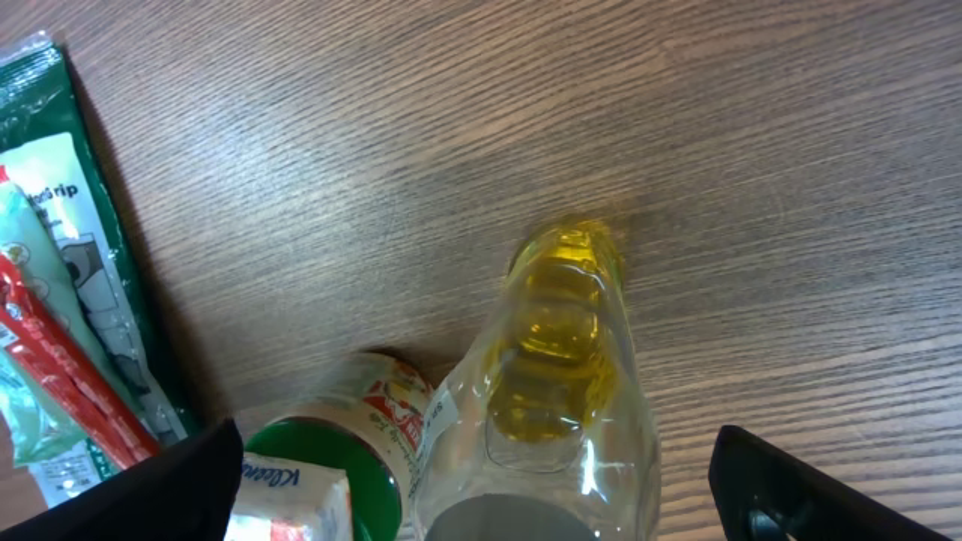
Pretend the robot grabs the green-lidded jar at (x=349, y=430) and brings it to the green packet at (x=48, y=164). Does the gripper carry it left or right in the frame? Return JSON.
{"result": "left"}
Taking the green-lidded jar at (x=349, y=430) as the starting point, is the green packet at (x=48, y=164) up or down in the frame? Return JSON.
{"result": "up"}
